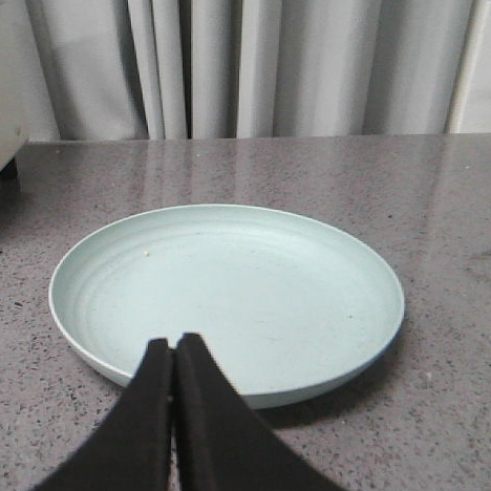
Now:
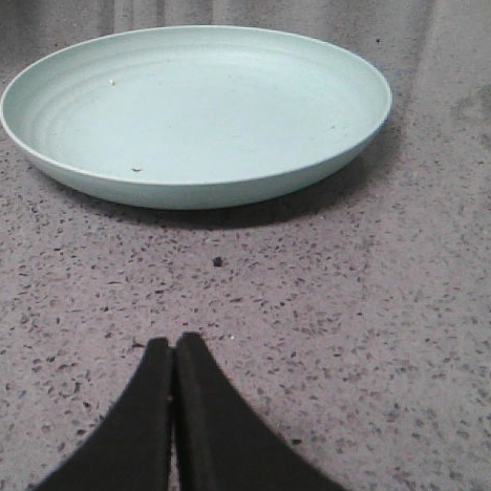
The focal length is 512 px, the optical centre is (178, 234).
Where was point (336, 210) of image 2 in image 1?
[356, 414]
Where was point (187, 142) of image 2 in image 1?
[215, 325]
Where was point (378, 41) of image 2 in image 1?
[390, 217]
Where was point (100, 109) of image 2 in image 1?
[135, 283]
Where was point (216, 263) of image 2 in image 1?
hidden
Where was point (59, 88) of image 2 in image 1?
[99, 261]
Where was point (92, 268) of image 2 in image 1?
hidden
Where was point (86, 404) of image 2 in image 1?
out of view
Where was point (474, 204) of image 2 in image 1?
[487, 414]
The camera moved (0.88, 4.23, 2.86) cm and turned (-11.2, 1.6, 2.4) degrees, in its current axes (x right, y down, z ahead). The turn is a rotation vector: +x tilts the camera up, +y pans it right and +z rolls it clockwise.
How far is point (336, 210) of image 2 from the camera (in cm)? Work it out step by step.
Match in image 1: (356, 414)
Lens distortion: small
With the camera's turn undone = (356, 414) rotated by (11.2, -1.6, -2.4) degrees = (337, 300)
Disparity in y = 300 - 210 = 90 px
Pixels from centre = 300 - 234 = 66 px
Depth = (focal length * move down - pixels from centre * move ahead) / disparity = (512 * 4.23 - 66 * 2.86) / 90 = (2165.76 - 188.76) / 90 = 1977 / 90 = 22.0 cm
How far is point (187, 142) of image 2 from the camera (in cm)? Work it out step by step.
Match in image 1: (215, 325)
Lens distortion: small
With the camera's turn undone = (215, 325) rotated by (11.2, -1.6, -2.4) degrees = (202, 223)
Disparity in y = 223 - 142 = 81 px
Pixels from centre = 223 - 234 = -11 px
Depth = (focal length * move down - pixels from centre * move ahead) / disparity = (512 * 4.23 - (-11) * 2.86) / 81 = (2165.76 - (-31.46)) / 81 = 2197.22 / 81 = 27.1 cm
